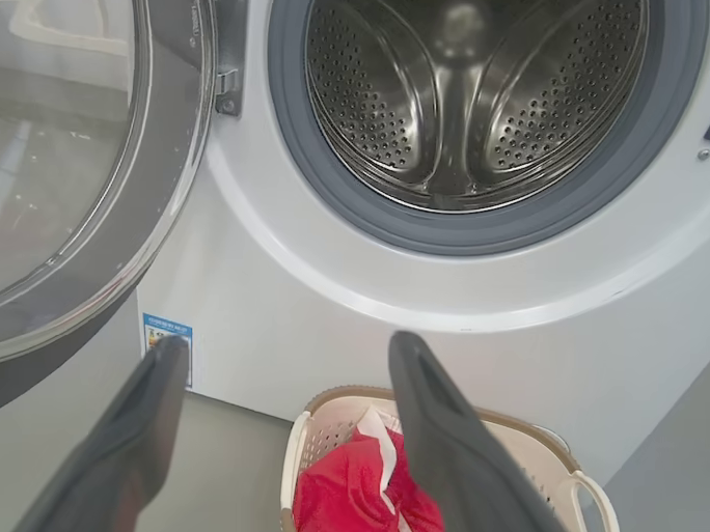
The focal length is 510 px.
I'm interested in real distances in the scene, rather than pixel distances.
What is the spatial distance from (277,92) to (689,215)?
0.38 m

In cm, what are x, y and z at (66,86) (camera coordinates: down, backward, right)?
(-11.2, -29.8, -17.6)

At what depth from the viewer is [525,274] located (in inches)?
21.03

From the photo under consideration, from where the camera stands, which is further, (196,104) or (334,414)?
(334,414)

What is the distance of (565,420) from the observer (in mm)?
593

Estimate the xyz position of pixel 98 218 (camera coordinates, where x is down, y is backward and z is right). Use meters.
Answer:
(-0.036, -0.358, -0.189)

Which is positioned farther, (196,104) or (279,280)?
(279,280)

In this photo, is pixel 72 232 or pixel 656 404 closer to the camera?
pixel 72 232

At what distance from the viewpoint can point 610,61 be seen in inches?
29.36

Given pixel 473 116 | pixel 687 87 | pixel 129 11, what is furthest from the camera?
pixel 473 116

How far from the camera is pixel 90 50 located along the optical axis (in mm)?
301

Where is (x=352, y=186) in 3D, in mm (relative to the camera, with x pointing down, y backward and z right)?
(-80, -525, -2)

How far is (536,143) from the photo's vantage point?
2.686 ft

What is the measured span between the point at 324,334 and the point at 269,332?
6.8 centimetres

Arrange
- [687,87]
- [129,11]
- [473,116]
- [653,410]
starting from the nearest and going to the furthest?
[129,11] < [687,87] < [653,410] < [473,116]

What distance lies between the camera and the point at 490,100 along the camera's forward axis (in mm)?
804

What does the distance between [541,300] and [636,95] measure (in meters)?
0.20

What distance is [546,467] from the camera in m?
0.58

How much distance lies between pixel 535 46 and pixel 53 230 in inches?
27.11

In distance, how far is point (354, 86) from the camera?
84.5 centimetres

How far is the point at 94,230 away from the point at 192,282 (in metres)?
0.23

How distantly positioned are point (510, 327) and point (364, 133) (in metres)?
0.46

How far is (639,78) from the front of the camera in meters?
0.45
